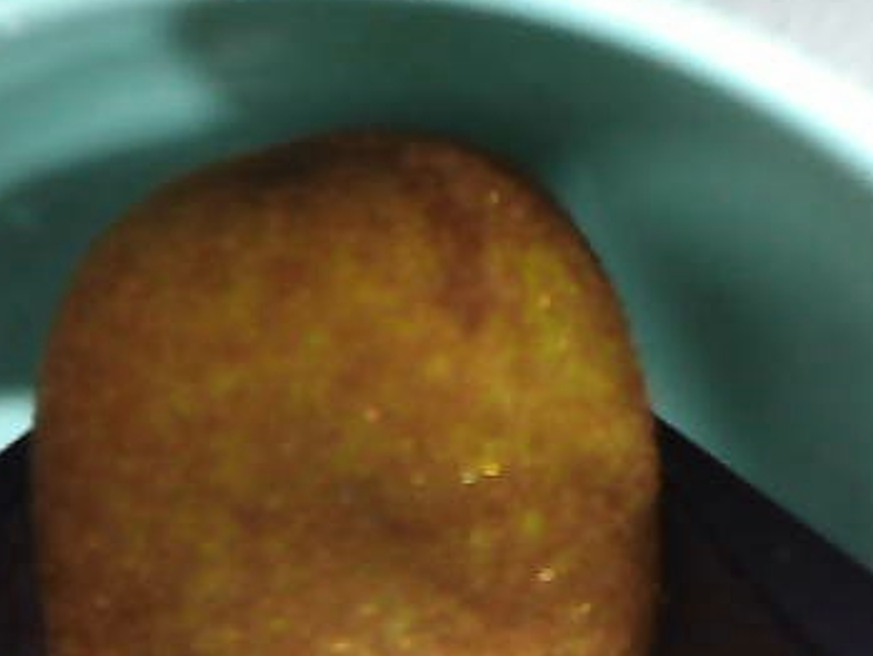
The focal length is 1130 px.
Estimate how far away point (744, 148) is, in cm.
11.2
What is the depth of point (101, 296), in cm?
9.3
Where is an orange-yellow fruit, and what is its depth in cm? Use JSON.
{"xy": [348, 464], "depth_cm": 8.2}
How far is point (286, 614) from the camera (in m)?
0.081
